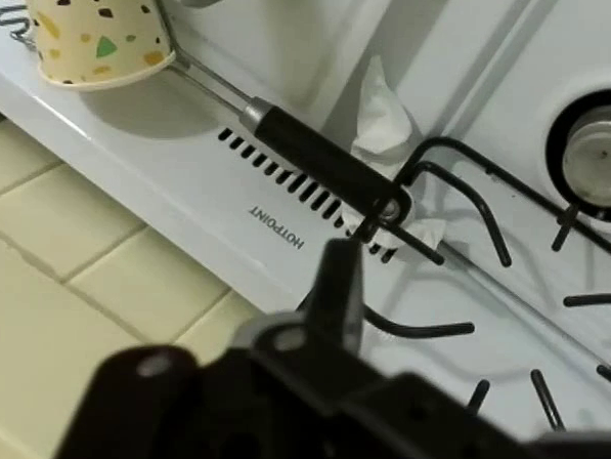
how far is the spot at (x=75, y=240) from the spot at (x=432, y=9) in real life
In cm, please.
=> About 29.4 cm.
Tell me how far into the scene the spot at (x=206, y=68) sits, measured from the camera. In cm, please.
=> About 53.6 cm.
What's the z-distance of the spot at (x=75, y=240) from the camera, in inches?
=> About 21.8 in.
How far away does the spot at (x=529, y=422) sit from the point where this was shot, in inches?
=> About 20.3 in.
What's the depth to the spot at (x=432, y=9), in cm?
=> About 48.8 cm.
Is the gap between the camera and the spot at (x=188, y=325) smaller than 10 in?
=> Nope.
